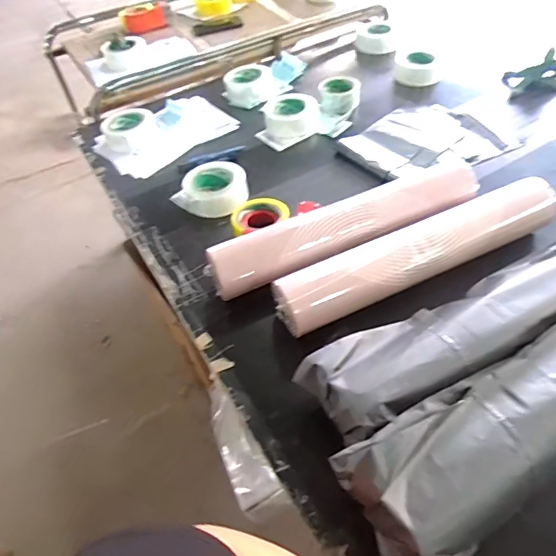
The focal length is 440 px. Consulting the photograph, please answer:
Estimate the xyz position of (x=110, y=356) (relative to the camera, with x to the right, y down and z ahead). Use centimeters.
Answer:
(-67.2, 31.7, 174.8)

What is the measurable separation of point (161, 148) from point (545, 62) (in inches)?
39.15

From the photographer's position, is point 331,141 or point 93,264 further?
point 93,264

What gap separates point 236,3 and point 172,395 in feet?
4.80

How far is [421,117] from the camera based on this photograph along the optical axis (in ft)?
3.51

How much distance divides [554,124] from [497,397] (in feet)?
2.70

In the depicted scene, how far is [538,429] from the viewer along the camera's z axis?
465mm

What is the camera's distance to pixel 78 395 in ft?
5.92

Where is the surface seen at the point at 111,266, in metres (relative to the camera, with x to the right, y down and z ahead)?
(-0.717, -0.049, 1.895)

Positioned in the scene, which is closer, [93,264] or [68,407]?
[68,407]

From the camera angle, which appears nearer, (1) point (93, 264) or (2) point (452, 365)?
(2) point (452, 365)

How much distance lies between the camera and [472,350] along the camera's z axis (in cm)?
53.1

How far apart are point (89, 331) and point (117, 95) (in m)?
1.00

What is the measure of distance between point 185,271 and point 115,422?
41.86 inches

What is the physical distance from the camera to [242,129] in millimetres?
1108

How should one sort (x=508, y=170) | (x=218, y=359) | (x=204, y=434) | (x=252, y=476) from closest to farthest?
1. (x=218, y=359)
2. (x=508, y=170)
3. (x=252, y=476)
4. (x=204, y=434)

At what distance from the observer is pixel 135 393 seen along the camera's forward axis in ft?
5.33

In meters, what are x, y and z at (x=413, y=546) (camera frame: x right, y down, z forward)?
(0.130, 0.258, 0.407)

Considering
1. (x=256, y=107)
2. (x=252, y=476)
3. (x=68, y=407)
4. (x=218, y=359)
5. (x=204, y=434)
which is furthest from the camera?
(x=68, y=407)

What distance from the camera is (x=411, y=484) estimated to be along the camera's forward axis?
43.1cm

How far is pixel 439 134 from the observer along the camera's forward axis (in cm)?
101.6

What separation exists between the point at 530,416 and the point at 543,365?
78mm

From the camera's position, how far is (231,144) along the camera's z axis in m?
1.07
